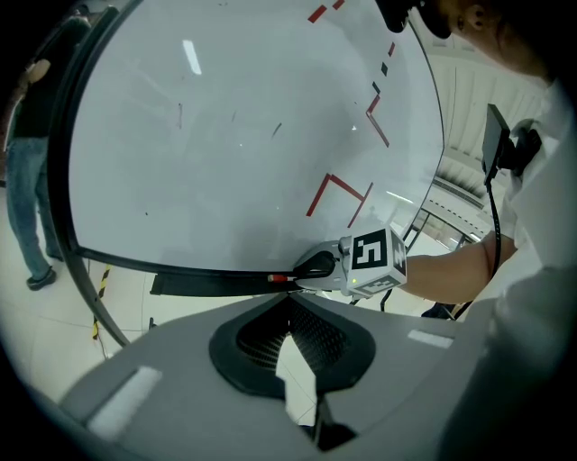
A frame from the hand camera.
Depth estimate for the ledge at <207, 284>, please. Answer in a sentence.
The ledge at <207, 284> lies at roughly 7.4 in from the camera.
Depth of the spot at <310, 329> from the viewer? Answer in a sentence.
As far as I can tell, the spot at <310, 329> is 2.8 in from the camera.
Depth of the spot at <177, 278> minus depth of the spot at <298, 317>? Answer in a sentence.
From the viewpoint, the spot at <177, 278> is farther than the spot at <298, 317> by approximately 3.2 in.
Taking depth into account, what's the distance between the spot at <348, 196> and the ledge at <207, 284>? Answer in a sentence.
The estimated distance from the ledge at <207, 284> to the spot at <348, 196> is 12.1 in.
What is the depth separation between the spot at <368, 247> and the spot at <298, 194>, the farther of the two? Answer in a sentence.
The camera's distance to the spot at <298, 194> is greater than its distance to the spot at <368, 247> by 1.8 in.
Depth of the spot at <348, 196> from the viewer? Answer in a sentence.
The spot at <348, 196> is at a depth of 10.6 in.
